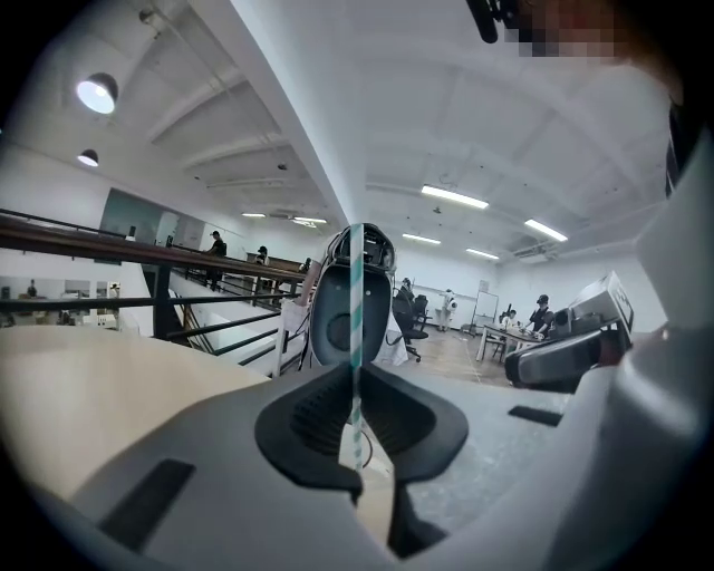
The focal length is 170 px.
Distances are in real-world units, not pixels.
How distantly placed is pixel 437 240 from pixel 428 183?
2.191m

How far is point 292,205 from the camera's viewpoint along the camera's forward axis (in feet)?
17.616

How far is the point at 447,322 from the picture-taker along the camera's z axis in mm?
5111

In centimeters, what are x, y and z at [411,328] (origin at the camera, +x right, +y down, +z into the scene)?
(95.0, 79.3, 283.1)

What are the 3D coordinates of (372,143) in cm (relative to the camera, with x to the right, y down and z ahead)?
(28.6, -267.4, 265.7)

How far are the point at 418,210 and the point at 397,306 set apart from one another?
3094 millimetres

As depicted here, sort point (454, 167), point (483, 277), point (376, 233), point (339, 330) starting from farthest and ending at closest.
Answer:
1. point (483, 277)
2. point (454, 167)
3. point (376, 233)
4. point (339, 330)

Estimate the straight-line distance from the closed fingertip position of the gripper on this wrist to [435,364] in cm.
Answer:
321.1

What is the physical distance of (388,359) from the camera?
119.6 cm

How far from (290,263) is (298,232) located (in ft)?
3.535

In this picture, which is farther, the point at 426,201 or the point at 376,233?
the point at 426,201

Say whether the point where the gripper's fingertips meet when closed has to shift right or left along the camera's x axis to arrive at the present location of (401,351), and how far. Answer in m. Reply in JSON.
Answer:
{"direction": "right", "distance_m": 0.313}

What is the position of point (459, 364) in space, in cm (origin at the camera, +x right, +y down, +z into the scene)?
(195.3, 155.0, 276.0)

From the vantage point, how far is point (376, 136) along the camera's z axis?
247.9cm

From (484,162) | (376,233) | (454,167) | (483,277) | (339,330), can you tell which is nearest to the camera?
(339,330)

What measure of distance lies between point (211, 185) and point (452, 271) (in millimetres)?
8826

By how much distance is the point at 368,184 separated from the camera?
384.6cm

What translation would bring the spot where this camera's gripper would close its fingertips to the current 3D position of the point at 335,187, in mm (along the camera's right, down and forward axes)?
(-311, -1386, 2040)

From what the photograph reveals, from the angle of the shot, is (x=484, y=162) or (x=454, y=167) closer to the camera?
(x=484, y=162)

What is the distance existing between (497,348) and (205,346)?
717.0cm

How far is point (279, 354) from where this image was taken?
1.359m

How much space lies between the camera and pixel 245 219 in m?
5.402

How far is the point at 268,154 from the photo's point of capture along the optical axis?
10.038 ft

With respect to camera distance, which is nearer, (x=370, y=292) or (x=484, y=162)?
(x=370, y=292)

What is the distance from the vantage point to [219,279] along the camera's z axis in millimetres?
3734

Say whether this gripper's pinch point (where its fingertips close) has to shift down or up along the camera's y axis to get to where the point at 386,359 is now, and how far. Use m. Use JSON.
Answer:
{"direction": "down", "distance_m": 0.532}

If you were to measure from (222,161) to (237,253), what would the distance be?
3.237 metres
